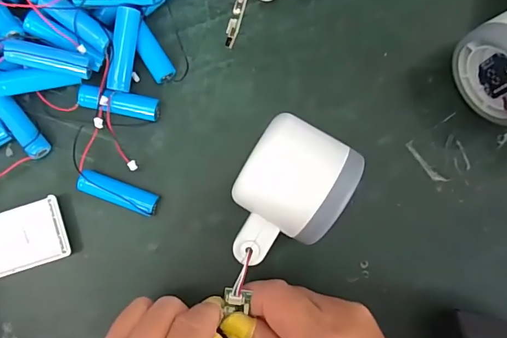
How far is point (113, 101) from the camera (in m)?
0.263
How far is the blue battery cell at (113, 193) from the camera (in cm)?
26.9
